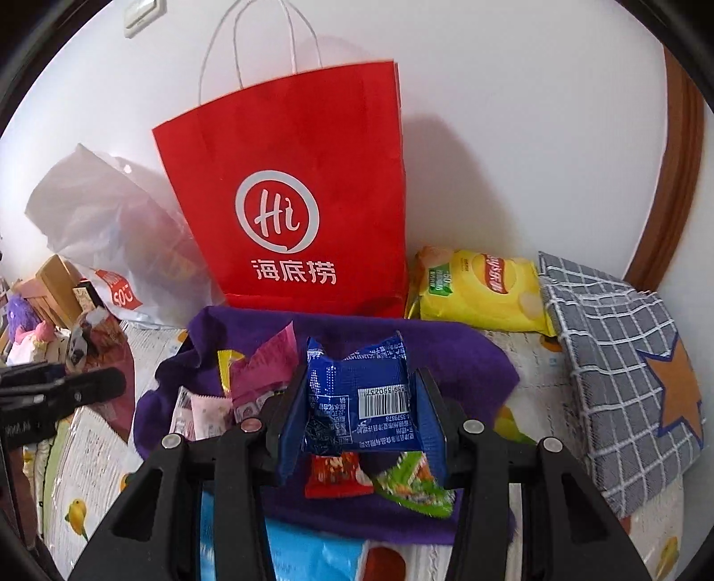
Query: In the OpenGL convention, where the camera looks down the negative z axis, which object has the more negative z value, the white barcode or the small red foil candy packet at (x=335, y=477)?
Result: the small red foil candy packet
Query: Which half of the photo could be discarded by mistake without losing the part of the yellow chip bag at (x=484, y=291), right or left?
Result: left
